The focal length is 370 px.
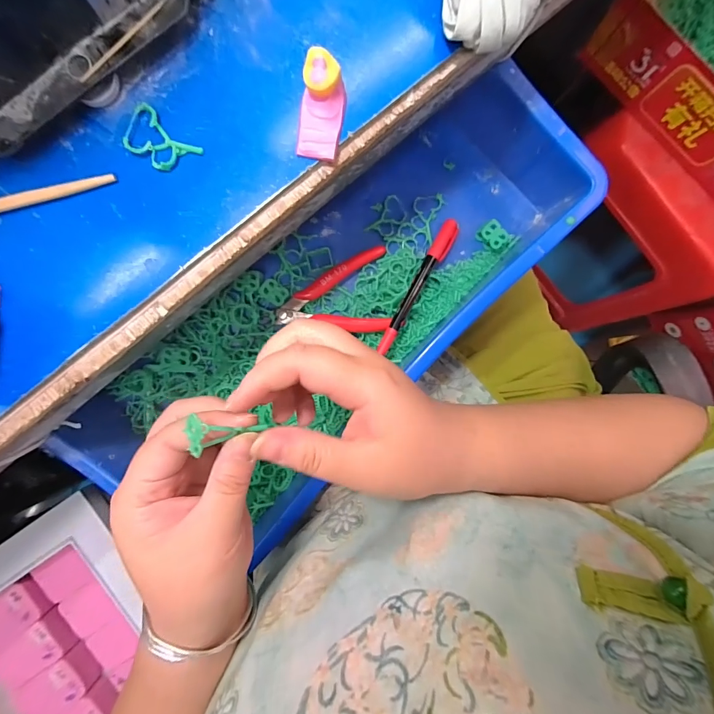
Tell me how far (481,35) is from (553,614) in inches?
11.01

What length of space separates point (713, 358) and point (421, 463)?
79.7cm

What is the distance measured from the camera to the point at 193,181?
7.99 inches

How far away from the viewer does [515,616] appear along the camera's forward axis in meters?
0.16

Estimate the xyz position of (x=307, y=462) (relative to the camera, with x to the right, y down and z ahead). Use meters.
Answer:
(-0.022, 0.046, 0.159)

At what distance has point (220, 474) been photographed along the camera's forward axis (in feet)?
0.56

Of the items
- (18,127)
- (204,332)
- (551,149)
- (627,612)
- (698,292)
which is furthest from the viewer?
(698,292)

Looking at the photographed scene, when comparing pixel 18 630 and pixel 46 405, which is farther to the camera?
pixel 18 630

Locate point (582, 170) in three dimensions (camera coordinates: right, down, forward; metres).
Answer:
(0.165, -0.136, 0.266)

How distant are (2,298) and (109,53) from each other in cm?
14.2

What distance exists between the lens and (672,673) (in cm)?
13.2

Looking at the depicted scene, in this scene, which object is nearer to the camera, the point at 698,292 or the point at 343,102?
the point at 343,102

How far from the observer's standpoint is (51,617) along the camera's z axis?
15.20 inches

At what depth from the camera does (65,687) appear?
38.0 centimetres

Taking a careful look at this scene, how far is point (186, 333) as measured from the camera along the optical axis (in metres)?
0.33

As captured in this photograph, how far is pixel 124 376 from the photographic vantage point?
324 millimetres

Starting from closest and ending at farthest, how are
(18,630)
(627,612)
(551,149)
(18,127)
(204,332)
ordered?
(627,612) → (18,127) → (551,149) → (204,332) → (18,630)

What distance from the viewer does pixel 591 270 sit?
3.143 feet

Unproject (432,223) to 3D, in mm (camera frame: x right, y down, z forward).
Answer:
(70, -123, 338)

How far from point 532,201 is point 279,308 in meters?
0.25

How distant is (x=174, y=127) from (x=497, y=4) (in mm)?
178

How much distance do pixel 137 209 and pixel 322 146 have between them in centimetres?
10.9

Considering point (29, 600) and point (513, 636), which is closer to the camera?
point (513, 636)
